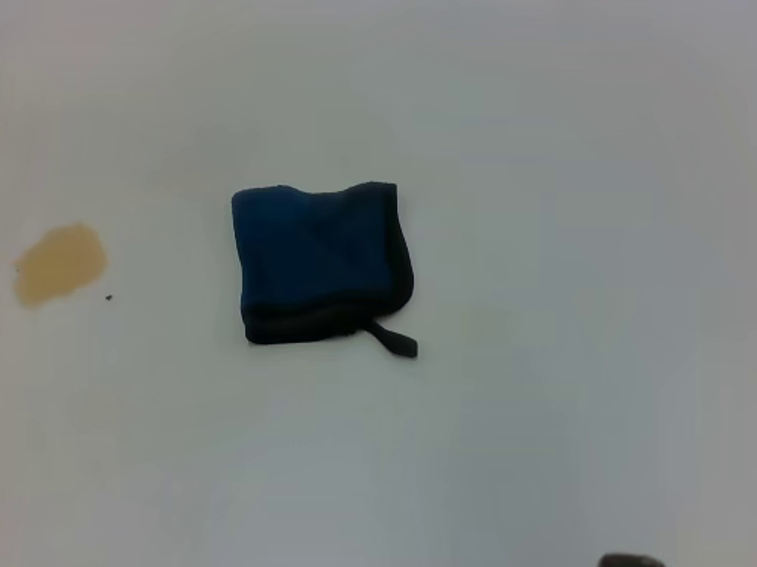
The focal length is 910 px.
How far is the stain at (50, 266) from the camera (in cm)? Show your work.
True size: about 5.8 cm
Edge pixels: (16, 280), (101, 246)
Size in the image = sqrt((101 - 16)^2 + (280 - 246)^2) = 92 px
Depth = focal length * true size / size in the image = 910 * 5.8 / 92 = 57.4 cm
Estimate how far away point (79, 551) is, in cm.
49.2
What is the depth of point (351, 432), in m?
0.522
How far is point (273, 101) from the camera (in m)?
0.682
